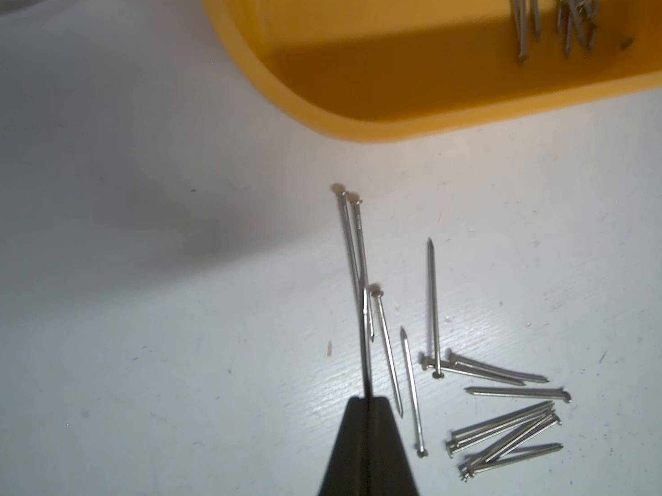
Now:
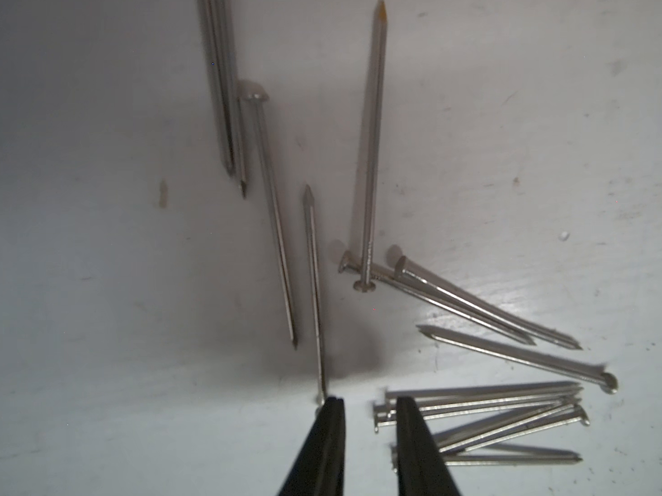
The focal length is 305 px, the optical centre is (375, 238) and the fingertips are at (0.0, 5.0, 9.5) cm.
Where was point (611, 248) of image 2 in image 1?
[551, 325]
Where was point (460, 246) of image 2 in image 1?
[479, 340]
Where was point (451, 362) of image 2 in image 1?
[483, 406]
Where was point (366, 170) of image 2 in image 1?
[430, 314]
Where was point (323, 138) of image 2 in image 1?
[408, 304]
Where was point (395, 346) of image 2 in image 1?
[453, 403]
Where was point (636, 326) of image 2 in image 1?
[573, 362]
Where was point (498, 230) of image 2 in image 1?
[496, 328]
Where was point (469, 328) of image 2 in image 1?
[490, 384]
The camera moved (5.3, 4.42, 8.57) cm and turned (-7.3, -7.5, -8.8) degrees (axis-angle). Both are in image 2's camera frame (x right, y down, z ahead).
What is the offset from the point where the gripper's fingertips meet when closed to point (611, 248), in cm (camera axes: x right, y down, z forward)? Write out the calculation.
Match in image 1: (551, 325)
Lens distortion: small, but non-square pixels can throw off triangulation
Depth by eye: about 10.3 cm
Right of the camera = (x - centre x) * depth / focal length = (611 - 375) * 10.3 / 305 = 8.0 cm
Down from the camera = (y - centre y) * depth / focal length = (248 - 238) * 10.3 / 305 = 0.3 cm
Offset = (right, down, depth) - fingertips = (8.0, 0.3, 10.3) - (0.0, 5.0, 9.5) = (8.0, -4.7, 0.8) cm
Between the fingers? no
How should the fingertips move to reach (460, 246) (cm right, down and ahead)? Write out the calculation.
Match in image 1: (479, 340)
Lens distortion: small, but non-square pixels can throw off triangulation
Depth by eye: about 9.9 cm
Right of the camera = (x - centre x) * depth / focal length = (460 - 375) * 9.9 / 305 = 2.8 cm
Down from the camera = (y - centre y) * depth / focal length = (246 - 238) * 9.9 / 305 = 0.3 cm
Offset = (right, down, depth) - fingertips = (2.8, 0.3, 9.9) - (0.0, 5.0, 9.5) = (2.8, -4.7, 0.4) cm
Between the fingers? no
